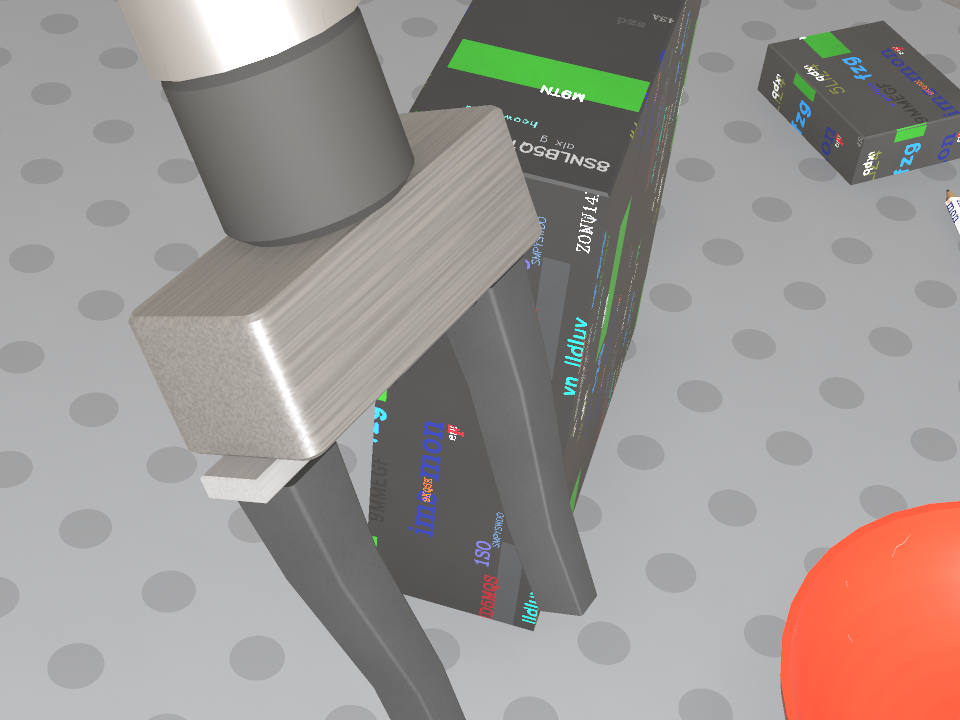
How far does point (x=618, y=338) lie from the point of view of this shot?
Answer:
0.615 metres
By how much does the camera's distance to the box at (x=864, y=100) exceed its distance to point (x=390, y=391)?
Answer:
0.263 metres
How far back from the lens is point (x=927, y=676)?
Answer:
0.571 metres
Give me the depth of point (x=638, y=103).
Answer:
0.477 metres
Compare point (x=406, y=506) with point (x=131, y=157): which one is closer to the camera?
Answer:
Point (x=406, y=506)
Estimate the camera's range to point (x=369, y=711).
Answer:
0.547 metres
